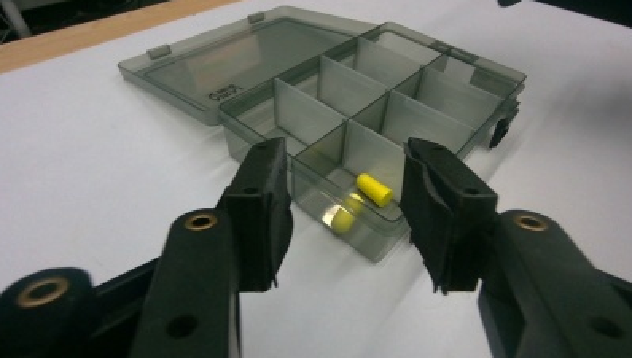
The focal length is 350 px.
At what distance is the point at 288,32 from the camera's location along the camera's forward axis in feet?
1.210

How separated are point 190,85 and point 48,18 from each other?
1476 mm

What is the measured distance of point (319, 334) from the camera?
16.4cm

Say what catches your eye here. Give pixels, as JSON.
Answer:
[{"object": "grey compartment box", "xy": [360, 108]}]

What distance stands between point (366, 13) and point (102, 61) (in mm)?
298

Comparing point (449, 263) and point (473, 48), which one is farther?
point (473, 48)

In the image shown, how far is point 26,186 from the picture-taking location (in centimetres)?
21.4

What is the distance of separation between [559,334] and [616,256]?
21.6 centimetres

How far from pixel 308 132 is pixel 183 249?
18.2 cm

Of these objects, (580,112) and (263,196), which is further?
(580,112)

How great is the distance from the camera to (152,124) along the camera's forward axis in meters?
0.260

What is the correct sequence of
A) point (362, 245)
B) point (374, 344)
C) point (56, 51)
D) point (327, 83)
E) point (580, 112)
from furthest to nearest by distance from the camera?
point (56, 51) > point (580, 112) > point (327, 83) > point (362, 245) > point (374, 344)

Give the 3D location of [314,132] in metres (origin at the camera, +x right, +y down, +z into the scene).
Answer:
(-0.001, -0.032, 0.240)

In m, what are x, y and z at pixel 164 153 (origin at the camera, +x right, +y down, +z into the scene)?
(-0.105, -0.018, 0.241)

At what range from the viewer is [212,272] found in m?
0.063

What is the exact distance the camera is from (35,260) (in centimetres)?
18.2

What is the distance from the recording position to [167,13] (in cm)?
43.1

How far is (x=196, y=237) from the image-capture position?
0.072 metres
